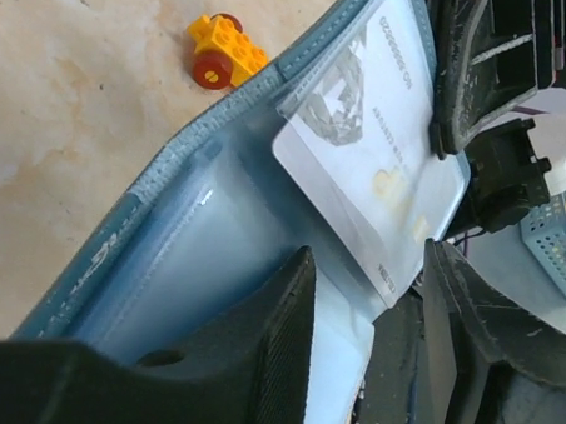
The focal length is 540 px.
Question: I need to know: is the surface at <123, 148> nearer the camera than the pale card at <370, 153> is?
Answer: No

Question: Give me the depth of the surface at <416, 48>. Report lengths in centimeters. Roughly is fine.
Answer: 15

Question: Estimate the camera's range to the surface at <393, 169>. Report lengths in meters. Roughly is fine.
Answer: 0.16

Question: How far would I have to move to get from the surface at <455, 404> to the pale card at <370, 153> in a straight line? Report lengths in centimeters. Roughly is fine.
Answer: 7

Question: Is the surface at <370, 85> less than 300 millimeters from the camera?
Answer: Yes

